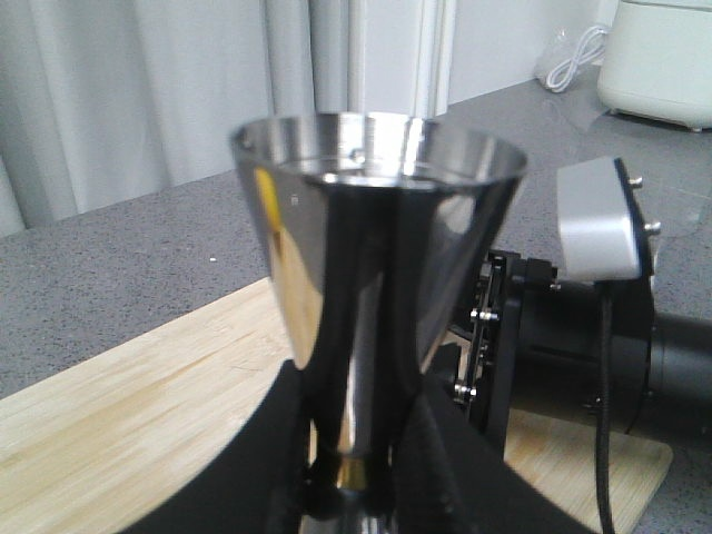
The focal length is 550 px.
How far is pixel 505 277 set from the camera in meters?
0.264

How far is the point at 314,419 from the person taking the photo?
90 mm

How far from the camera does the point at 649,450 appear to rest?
0.283 meters

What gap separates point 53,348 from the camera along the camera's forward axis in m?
0.372

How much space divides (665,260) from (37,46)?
574 mm

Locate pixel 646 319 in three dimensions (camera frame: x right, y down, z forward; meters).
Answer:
(0.117, 0.030, 0.224)

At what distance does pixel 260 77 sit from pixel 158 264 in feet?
0.893

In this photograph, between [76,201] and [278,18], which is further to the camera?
[278,18]

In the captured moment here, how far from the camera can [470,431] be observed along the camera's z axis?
0.262 ft

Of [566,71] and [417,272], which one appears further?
[566,71]

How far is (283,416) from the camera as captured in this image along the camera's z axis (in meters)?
0.081

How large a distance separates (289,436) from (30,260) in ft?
1.567

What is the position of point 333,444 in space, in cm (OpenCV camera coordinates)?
(-0.3, 2.9, 8.1)

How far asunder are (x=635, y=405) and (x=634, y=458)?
72 mm

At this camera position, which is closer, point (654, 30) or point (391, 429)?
point (391, 429)

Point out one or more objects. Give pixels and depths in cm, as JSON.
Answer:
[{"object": "white appliance", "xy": [662, 57], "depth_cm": 76.1}, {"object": "jigger", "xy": [373, 256], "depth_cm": 7.3}]

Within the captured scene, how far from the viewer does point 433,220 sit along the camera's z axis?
2.78 inches

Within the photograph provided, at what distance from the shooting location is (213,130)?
0.633 metres
